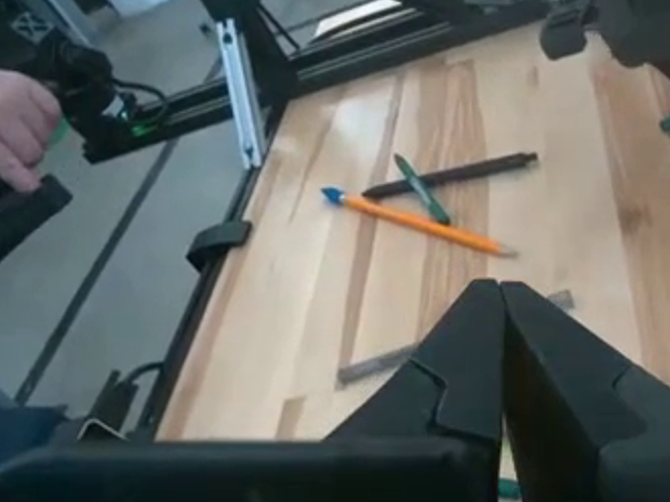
Q: how far are the fingertips from the dark green pen located at (436, 209)? -> About 374 millimeters.
